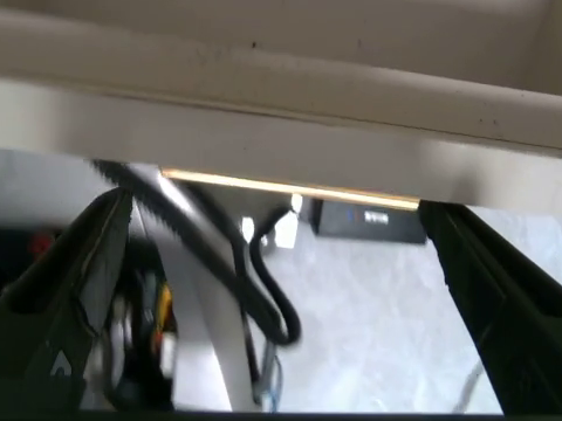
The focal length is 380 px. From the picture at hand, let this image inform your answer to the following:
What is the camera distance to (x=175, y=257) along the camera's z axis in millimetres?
464

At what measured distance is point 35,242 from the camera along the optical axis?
46.3 centimetres

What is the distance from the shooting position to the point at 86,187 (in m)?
0.44

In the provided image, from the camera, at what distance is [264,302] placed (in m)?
0.51
